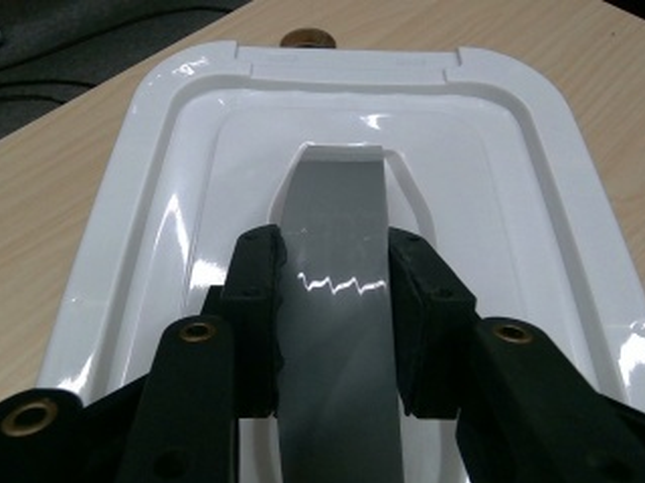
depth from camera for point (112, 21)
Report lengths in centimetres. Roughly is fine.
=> 138
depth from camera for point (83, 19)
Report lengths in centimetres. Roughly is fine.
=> 138
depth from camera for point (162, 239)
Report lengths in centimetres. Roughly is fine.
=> 15
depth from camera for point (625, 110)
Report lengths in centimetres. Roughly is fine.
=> 37
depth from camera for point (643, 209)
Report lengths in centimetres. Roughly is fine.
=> 32
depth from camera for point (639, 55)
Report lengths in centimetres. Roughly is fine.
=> 40
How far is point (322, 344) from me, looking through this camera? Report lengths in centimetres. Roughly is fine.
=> 9
